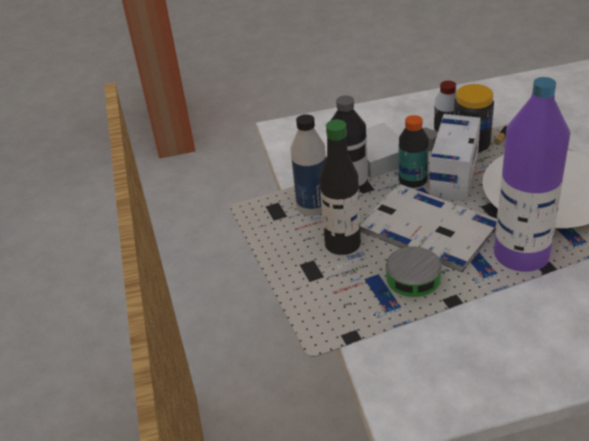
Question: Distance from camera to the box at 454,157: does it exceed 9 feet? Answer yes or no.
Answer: no

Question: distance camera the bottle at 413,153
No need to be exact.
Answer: approx. 4 feet

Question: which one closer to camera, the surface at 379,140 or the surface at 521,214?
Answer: the surface at 521,214

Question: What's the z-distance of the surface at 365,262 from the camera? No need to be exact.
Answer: approx. 4 feet

